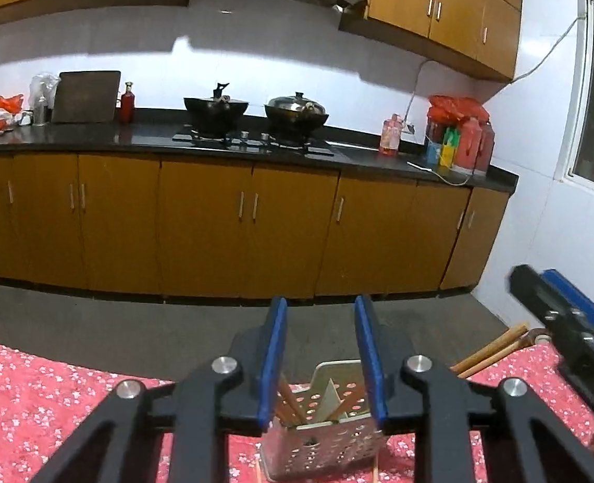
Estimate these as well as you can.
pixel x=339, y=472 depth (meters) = 0.295
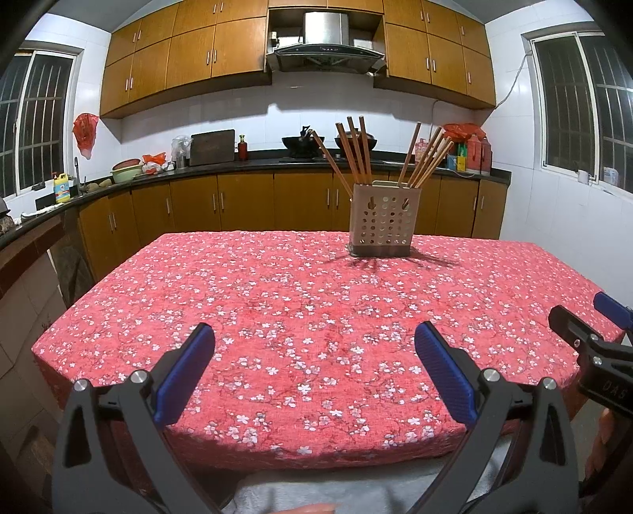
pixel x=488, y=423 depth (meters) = 0.043
